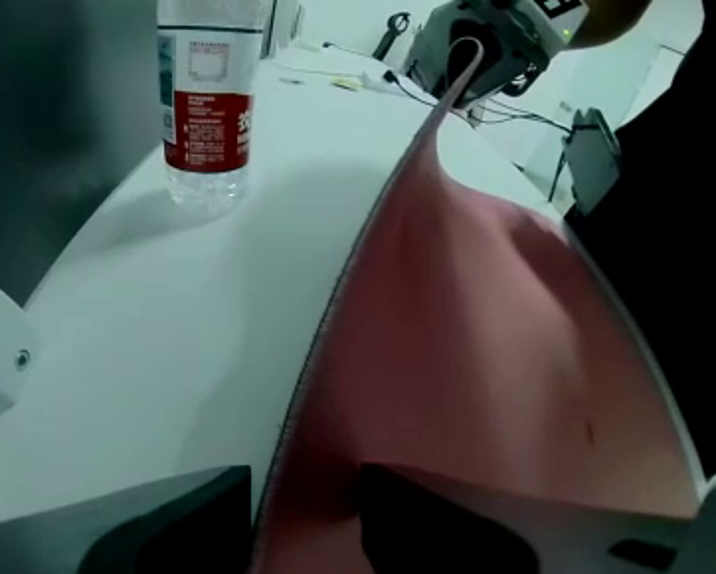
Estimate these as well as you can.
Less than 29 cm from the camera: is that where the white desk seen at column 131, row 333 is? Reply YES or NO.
YES

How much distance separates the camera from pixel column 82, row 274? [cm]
12.7 cm

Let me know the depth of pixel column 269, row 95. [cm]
46.6 cm

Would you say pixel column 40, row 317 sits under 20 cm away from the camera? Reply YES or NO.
YES

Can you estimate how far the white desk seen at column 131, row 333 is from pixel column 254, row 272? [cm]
7.9 cm

